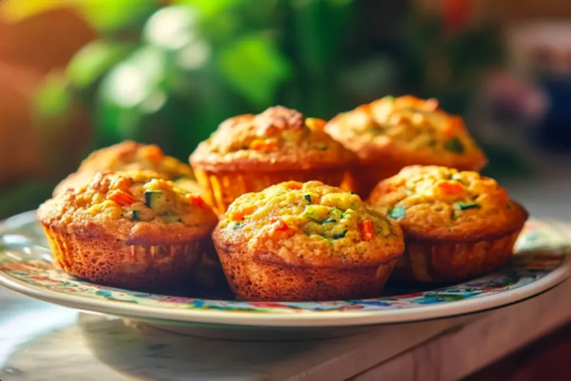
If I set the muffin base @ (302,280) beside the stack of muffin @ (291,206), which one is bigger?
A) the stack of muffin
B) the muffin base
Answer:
A) the stack of muffin
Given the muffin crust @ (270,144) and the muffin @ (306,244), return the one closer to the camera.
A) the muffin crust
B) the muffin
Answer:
B) the muffin
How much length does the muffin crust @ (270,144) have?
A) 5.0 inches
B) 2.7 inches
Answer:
B) 2.7 inches
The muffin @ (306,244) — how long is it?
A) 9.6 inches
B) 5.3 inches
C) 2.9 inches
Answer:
C) 2.9 inches
